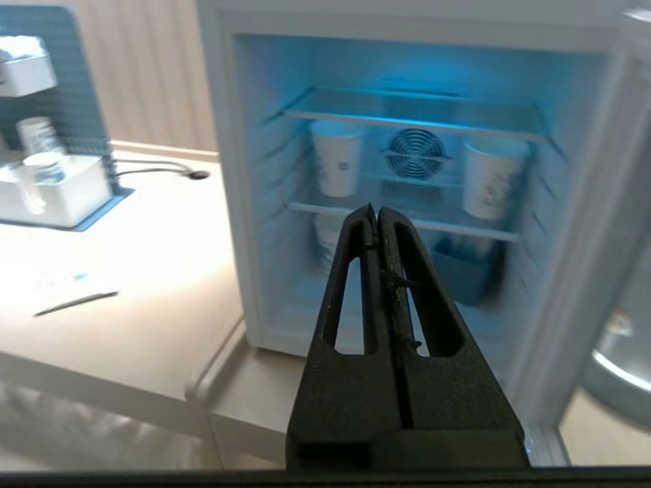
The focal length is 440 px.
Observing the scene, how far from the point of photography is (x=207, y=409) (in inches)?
22.72

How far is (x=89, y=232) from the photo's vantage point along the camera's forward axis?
3.065ft

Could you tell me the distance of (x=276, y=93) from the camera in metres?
0.510

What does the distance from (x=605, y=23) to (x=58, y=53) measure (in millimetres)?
966

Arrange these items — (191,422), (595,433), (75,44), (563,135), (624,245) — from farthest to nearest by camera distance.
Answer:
1. (75,44)
2. (191,422)
3. (595,433)
4. (563,135)
5. (624,245)

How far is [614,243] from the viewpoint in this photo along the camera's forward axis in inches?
12.65

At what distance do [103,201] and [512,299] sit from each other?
0.898 meters

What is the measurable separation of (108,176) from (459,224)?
0.823m

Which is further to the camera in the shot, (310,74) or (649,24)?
(310,74)

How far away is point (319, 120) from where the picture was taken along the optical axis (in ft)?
1.880

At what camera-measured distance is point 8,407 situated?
1.056m

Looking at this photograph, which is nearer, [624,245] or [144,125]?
[624,245]

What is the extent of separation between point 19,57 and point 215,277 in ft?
1.826

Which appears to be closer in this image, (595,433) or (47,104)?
(595,433)

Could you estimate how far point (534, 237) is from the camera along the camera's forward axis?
1.528 ft

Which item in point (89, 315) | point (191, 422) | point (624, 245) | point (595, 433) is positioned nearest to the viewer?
point (624, 245)

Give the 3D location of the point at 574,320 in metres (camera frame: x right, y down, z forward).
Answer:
(0.213, 0.066, 0.368)

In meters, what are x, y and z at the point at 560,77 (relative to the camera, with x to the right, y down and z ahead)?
(0.244, -0.173, 0.446)

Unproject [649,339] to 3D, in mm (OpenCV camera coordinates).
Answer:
(498, 148, 654)

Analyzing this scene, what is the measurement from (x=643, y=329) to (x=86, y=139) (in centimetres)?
113.8

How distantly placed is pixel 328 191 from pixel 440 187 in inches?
7.02

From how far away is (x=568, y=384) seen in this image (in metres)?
0.411

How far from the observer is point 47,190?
90.6 centimetres
